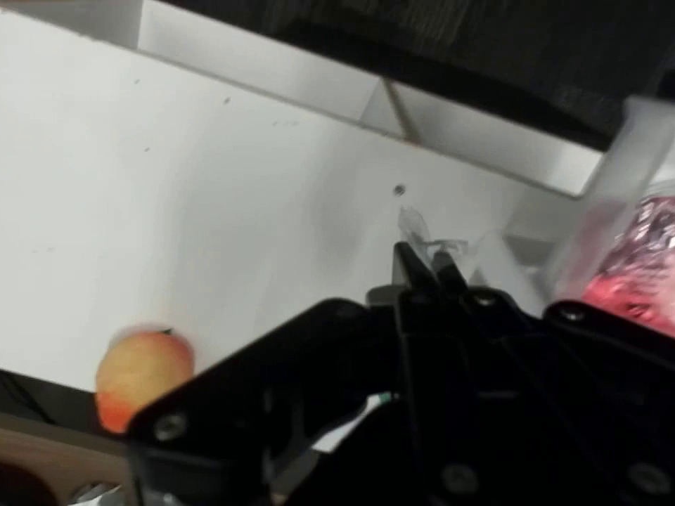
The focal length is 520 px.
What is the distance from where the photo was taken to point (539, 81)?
1.093 metres

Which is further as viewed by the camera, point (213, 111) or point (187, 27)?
point (187, 27)

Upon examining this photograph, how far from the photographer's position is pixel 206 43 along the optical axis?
0.608 metres

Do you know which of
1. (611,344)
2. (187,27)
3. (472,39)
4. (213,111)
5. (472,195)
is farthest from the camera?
(472,39)

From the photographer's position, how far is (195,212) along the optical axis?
1.236 ft

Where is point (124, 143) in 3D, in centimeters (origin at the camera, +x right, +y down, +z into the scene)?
(-14.7, -7.6, 35.3)

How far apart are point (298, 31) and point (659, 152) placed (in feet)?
2.988

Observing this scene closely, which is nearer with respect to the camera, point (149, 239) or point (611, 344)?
point (611, 344)

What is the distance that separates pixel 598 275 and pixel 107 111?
328 mm

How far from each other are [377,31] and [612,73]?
0.494 m

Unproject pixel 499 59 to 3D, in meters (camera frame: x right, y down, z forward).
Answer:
(0.334, -0.400, 1.077)

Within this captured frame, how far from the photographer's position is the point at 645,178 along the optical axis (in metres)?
0.280

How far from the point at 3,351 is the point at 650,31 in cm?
121.7

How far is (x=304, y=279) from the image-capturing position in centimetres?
40.2

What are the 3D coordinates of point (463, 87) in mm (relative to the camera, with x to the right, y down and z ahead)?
(266, -351, 1101)

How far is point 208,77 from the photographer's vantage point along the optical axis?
0.333m

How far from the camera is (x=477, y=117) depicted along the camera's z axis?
64.1 cm

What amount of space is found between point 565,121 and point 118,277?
677 millimetres

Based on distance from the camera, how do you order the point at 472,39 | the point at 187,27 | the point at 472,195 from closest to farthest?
1. the point at 472,195
2. the point at 187,27
3. the point at 472,39

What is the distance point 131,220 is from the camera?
0.379 meters

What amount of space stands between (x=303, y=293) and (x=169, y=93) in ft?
0.576

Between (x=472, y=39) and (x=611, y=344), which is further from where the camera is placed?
(x=472, y=39)

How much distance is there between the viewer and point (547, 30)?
1.050 meters
